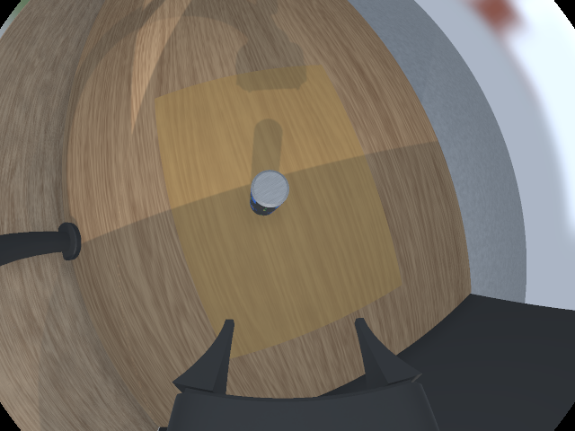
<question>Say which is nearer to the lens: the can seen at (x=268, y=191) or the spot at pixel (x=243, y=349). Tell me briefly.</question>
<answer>Should be the can seen at (x=268, y=191).</answer>
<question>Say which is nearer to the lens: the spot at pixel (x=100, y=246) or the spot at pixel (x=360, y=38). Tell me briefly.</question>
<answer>Should be the spot at pixel (x=100, y=246).</answer>
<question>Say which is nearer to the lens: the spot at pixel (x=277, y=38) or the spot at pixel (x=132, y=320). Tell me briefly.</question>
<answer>Should be the spot at pixel (x=132, y=320).</answer>
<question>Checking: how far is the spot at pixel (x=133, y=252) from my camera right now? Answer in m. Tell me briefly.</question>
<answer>0.357m or so.</answer>
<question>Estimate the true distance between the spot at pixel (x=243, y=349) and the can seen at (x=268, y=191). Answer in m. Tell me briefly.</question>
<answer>Roughly 0.335m in a straight line.</answer>
